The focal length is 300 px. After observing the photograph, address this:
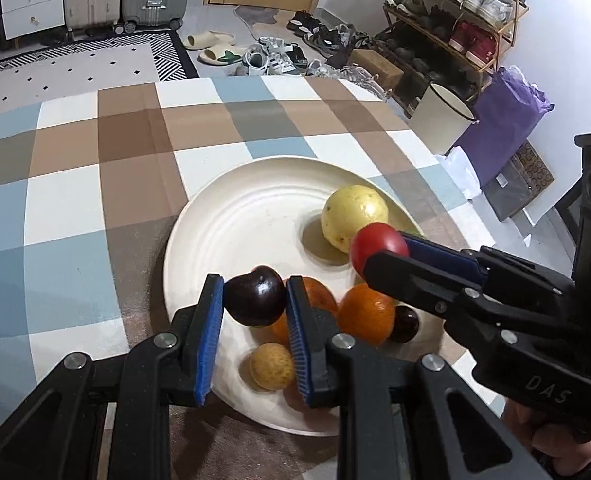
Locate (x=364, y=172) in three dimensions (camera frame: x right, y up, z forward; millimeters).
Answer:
(70, 67, 292)

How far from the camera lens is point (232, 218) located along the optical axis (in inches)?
7.90

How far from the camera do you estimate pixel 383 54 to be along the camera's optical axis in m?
1.33

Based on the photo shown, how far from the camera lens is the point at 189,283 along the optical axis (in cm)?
16.3

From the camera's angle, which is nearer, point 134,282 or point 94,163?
point 134,282

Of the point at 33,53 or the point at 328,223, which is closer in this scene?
the point at 328,223

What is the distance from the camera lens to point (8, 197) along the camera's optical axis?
0.493 feet

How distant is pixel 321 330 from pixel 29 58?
5.320 ft

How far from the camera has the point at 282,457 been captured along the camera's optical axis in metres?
0.14

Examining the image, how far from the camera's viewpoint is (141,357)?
0.234 feet

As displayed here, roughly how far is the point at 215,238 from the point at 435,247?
13.2 cm

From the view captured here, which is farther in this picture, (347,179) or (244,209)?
(347,179)

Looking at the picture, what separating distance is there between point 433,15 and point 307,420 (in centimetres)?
165.4

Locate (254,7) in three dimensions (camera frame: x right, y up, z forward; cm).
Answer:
(-23.9, 166.3, 166.3)

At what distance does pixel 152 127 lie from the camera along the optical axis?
23.4 cm

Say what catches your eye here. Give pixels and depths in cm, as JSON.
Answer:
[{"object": "cream plate", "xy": [243, 203], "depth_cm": 20.8}, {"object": "dark plum", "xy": [256, 297], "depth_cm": 11.9}]

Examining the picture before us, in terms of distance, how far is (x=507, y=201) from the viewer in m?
1.16

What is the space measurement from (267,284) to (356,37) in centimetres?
189.5
